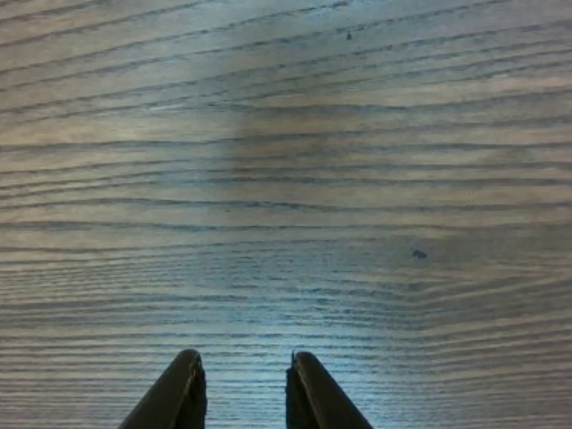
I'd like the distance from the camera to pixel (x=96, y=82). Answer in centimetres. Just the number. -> 17.2
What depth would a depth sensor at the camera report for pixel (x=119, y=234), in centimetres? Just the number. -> 18.8
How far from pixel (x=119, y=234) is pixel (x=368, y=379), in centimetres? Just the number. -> 11.3
